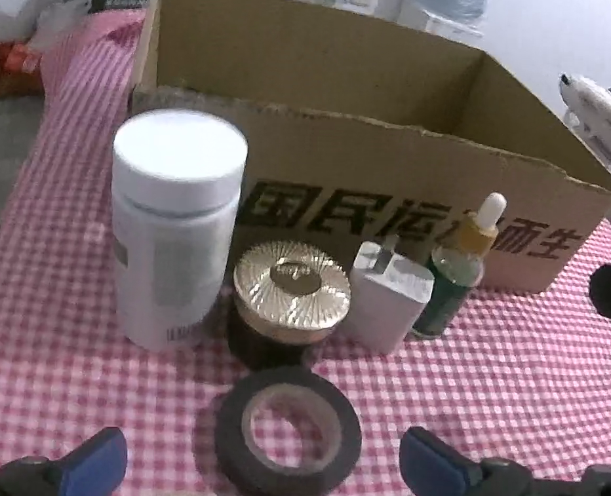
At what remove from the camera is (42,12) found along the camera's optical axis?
145.0 centimetres

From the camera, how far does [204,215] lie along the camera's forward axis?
0.184 meters

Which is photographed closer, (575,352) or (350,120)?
(350,120)

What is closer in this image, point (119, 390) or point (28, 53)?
point (119, 390)

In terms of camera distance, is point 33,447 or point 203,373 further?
point 203,373

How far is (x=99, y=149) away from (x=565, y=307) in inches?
15.17

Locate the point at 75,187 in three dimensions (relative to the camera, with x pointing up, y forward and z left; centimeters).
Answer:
(4.5, 30.3, 15.3)

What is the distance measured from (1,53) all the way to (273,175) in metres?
1.392

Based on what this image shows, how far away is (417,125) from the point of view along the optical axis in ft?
1.591

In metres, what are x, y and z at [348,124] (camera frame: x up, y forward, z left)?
(0.057, 0.222, -0.020)

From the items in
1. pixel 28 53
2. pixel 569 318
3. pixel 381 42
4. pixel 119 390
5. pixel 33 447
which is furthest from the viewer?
pixel 28 53

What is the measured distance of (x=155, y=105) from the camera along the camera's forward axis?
198mm

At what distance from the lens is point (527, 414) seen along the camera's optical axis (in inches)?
10.59

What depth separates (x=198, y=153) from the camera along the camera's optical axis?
180 millimetres

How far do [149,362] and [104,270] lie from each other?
6.6cm

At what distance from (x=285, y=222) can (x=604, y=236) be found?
413 millimetres

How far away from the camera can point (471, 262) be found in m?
0.258

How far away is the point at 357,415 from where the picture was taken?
238 mm

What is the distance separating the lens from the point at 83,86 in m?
0.399

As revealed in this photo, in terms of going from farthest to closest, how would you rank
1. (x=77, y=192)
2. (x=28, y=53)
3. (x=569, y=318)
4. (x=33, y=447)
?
(x=28, y=53) > (x=569, y=318) > (x=77, y=192) > (x=33, y=447)

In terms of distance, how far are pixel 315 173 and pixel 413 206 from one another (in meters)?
0.063

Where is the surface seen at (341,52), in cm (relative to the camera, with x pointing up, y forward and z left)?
(17.8, 42.0, -3.5)

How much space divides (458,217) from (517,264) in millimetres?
80
